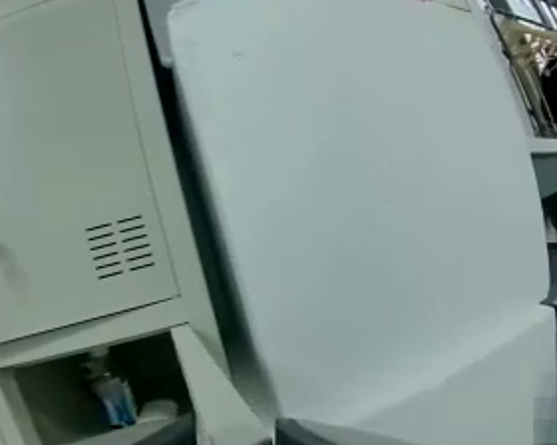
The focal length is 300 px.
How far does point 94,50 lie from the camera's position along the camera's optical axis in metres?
0.32

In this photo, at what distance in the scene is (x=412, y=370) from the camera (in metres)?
0.33

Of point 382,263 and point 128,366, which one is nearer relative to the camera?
point 382,263

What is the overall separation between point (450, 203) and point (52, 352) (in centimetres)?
52.2

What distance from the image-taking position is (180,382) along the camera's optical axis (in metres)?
0.52

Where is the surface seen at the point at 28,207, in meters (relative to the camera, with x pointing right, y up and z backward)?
(-0.279, 0.027, -0.272)

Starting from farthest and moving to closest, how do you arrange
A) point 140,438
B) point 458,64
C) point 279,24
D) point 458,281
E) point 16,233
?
1. point 458,64
2. point 458,281
3. point 279,24
4. point 16,233
5. point 140,438

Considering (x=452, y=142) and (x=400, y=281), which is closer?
(x=400, y=281)

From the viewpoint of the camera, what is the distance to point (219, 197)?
293 millimetres

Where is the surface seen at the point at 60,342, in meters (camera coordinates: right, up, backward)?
(-0.248, -0.133, -0.269)

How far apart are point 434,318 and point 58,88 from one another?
54.4 cm

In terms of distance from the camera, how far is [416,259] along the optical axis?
0.35m

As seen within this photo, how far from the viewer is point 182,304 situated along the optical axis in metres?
0.32

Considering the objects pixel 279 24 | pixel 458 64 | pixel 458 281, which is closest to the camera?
pixel 279 24

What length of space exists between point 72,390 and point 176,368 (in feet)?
0.72

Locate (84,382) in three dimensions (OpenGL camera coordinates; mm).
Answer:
(-410, -336, -497)

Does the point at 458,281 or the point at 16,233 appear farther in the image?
the point at 458,281

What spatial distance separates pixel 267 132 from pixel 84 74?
0.24 metres

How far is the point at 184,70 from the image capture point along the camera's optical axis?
0.30 m

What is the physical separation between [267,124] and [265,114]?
0.01 metres

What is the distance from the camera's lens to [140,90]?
333 millimetres

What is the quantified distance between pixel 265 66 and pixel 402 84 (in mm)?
179

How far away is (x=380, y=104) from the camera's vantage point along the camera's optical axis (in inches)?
14.04
